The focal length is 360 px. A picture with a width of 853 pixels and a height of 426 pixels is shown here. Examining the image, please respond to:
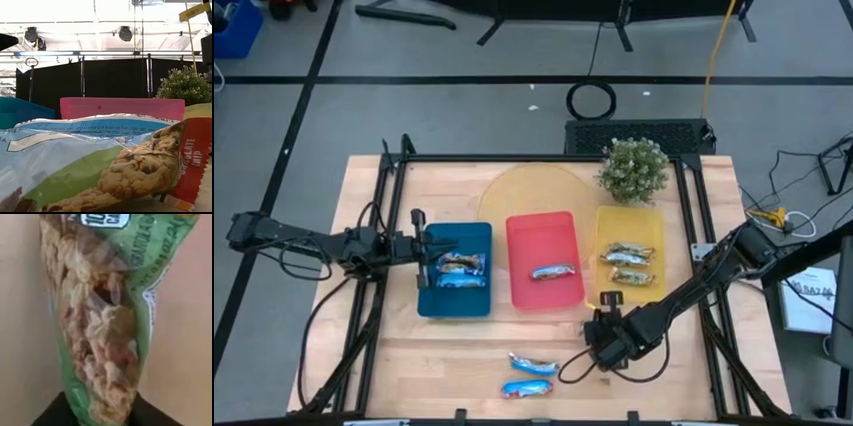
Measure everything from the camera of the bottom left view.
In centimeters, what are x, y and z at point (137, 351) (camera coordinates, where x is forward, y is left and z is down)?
(7.5, -0.6, 0.7)

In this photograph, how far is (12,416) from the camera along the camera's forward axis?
0.10 meters

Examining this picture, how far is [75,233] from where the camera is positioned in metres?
0.07

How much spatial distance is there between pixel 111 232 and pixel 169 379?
59mm

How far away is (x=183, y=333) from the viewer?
117 millimetres

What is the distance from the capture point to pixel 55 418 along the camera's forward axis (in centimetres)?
8.0

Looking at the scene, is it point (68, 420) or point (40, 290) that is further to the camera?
point (40, 290)

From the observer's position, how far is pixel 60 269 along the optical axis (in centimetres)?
7.6

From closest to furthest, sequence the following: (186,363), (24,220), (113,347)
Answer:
(113,347) → (24,220) → (186,363)

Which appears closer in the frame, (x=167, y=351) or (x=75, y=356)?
(x=75, y=356)

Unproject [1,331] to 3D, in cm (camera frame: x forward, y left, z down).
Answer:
(9.8, 2.9, 0.3)

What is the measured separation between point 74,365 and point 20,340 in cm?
3.1

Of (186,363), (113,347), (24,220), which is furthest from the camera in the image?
(186,363)

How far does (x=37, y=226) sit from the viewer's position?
9.9 centimetres

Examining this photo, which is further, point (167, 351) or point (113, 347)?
point (167, 351)

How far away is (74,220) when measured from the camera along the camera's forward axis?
0.247 feet

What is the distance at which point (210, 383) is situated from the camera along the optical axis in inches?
4.80

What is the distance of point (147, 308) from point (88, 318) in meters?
0.01

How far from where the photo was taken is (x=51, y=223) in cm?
7.7

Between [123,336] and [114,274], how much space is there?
12 millimetres

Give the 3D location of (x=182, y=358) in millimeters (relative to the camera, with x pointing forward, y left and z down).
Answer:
(118, -24, 12)
